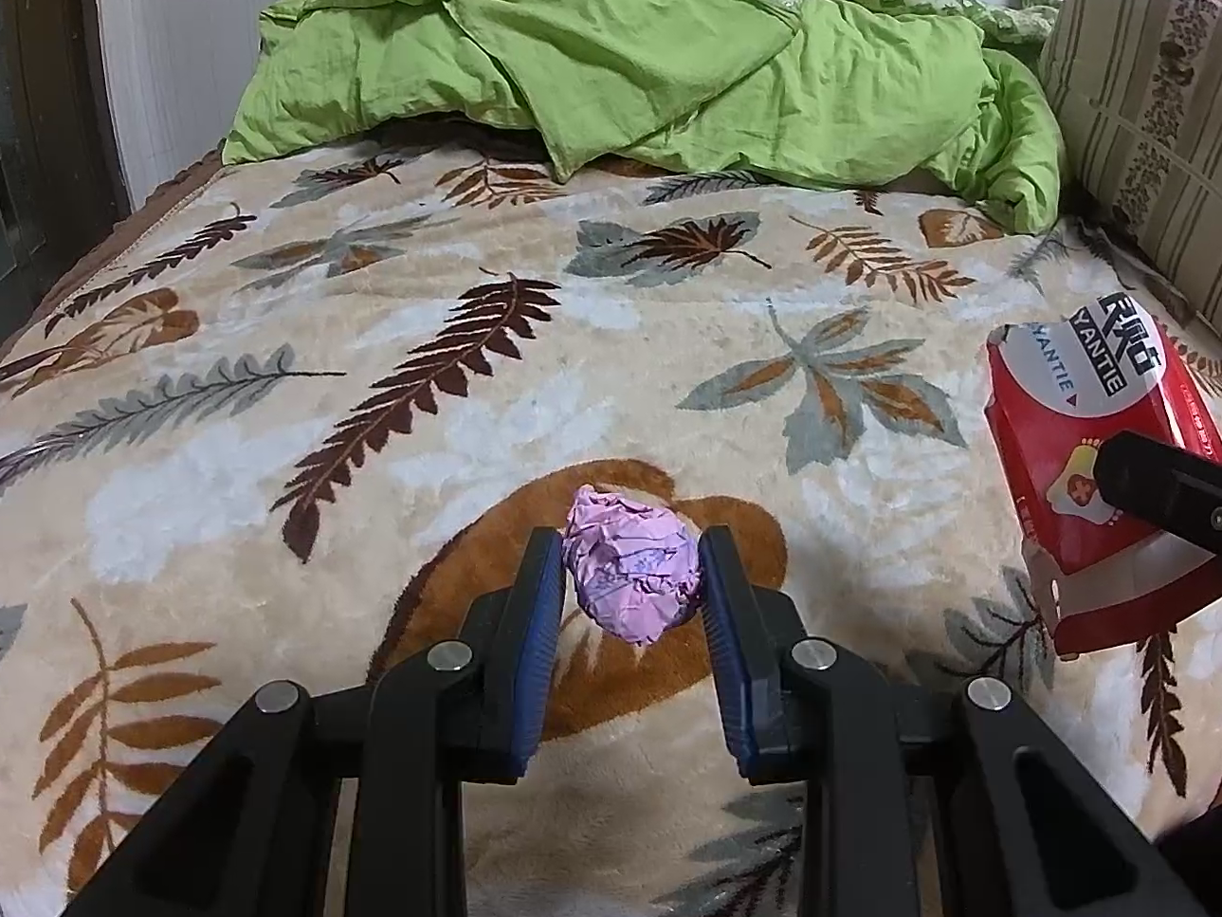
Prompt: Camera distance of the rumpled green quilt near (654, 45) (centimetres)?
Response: About 52.4 cm.

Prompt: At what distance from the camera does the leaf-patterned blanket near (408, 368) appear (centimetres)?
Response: The camera is 29.3 cm from the leaf-patterned blanket near (408, 368).

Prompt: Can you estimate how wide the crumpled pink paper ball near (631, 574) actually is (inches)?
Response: I'd estimate 1.1 in.

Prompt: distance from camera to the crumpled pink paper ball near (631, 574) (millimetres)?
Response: Close to 100 mm.

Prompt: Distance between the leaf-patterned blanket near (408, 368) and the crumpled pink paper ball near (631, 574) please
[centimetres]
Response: Close to 23.1 cm.

